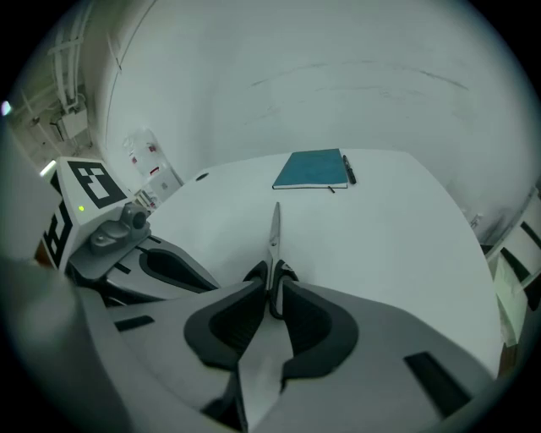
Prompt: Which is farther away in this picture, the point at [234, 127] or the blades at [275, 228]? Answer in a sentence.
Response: Of the point at [234, 127] and the blades at [275, 228], the one sitting further away is the point at [234, 127].

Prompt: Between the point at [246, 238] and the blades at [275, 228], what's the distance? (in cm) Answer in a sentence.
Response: The point at [246, 238] and the blades at [275, 228] are 4.7 cm apart.

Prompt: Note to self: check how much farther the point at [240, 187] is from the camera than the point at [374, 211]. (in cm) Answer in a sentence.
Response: The depth gap between the point at [374, 211] and the farther point at [240, 187] is 16.7 cm.

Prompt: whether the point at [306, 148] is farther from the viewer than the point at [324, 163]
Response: Yes

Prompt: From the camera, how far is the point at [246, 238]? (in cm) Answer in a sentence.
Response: The estimated depth of the point at [246, 238] from the camera is 19.4 cm.

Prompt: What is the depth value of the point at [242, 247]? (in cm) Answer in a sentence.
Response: The estimated depth of the point at [242, 247] from the camera is 18.3 cm.

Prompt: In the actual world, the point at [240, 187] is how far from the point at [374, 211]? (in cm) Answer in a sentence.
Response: In the real scene, the point at [240, 187] and the point at [374, 211] are separated by 30.0 cm, point to point.

